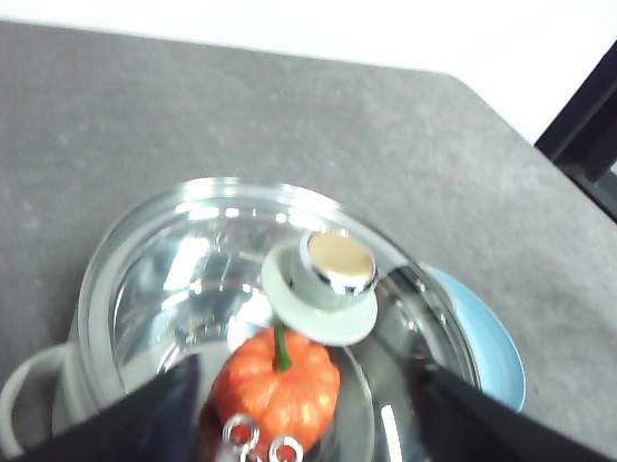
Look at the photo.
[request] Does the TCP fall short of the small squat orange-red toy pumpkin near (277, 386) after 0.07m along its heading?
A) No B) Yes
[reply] B
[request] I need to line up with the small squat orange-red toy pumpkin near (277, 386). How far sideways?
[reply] left by 1.7cm
